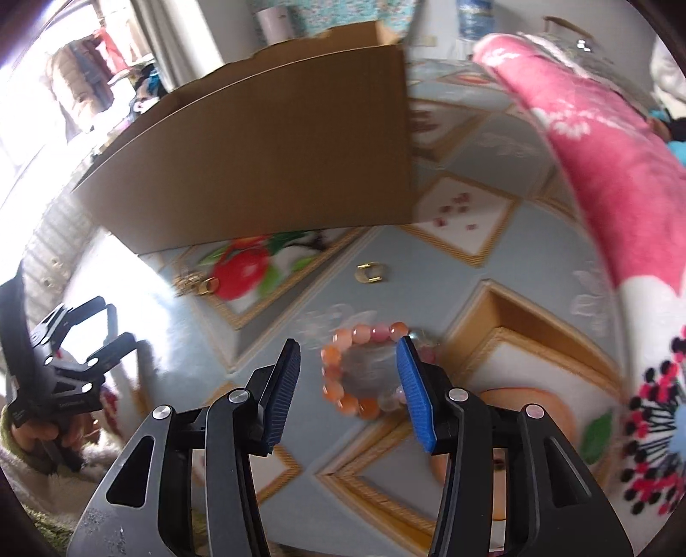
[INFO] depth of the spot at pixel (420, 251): 0.139 m
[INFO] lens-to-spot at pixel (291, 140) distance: 0.114 m
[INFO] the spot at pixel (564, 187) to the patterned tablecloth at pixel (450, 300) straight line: 0.129 m
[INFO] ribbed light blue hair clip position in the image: not in the image
